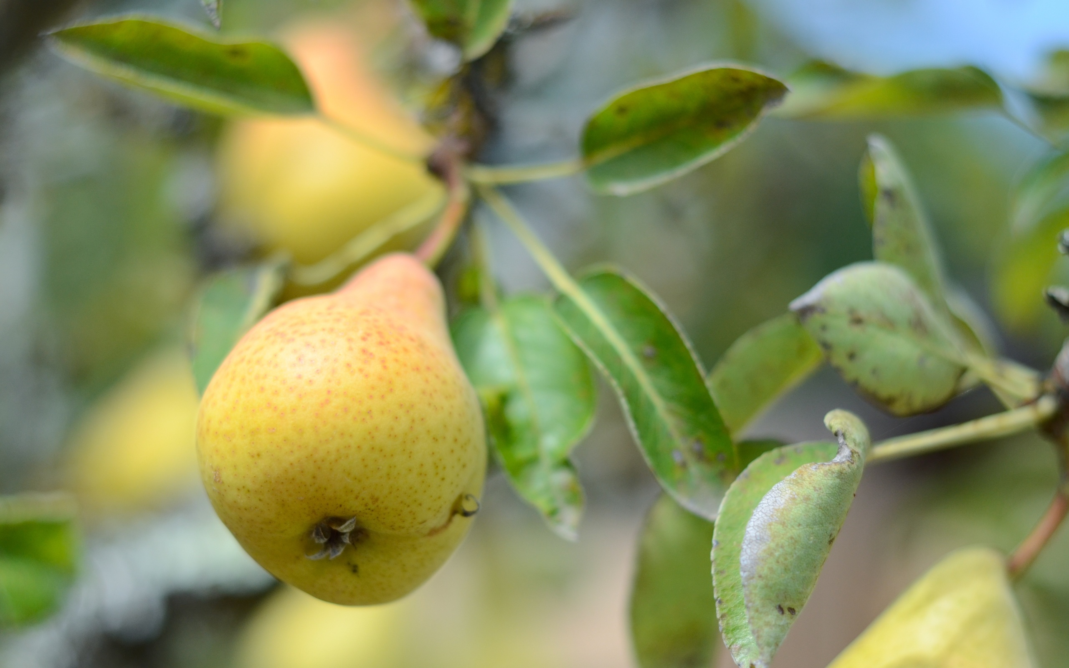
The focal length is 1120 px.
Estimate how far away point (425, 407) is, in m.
0.243
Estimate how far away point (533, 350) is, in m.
0.305
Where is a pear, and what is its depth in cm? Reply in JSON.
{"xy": [348, 439], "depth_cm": 23.4}
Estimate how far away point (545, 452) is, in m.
0.285
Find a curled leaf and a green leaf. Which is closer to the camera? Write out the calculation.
Curled leaf: at (799, 535), depth ≈ 22.2 cm
Green leaf: at (189, 67), depth ≈ 30.4 cm
Depths: 22.2 < 30.4
Closer to the camera: curled leaf
